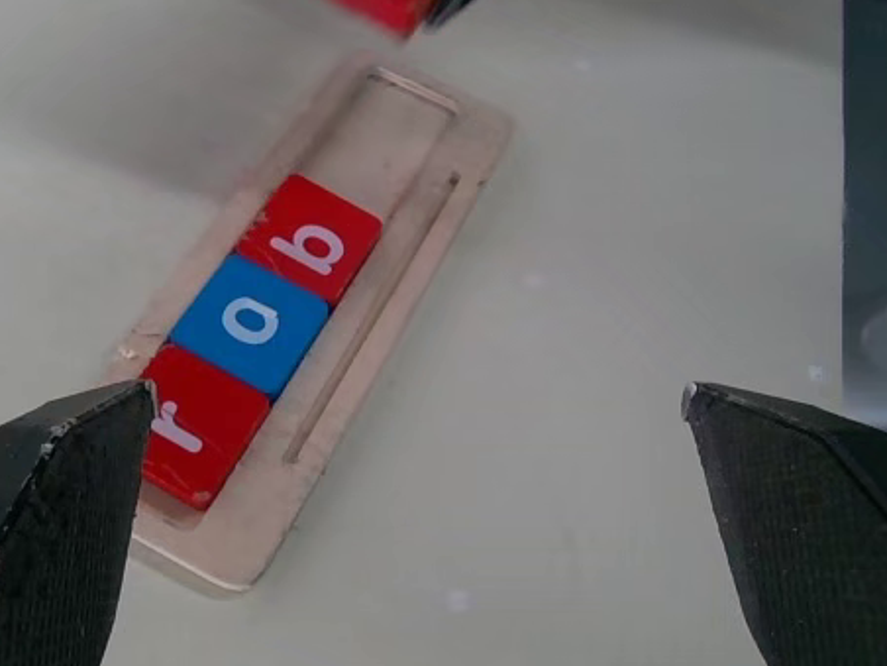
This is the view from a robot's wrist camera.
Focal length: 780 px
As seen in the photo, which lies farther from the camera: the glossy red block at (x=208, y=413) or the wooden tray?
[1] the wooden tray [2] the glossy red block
1
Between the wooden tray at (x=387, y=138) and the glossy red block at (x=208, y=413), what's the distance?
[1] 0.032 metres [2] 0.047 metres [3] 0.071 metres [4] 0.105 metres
4
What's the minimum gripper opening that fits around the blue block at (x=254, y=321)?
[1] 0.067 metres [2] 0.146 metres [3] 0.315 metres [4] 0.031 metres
4
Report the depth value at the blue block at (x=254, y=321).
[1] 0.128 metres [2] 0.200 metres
2
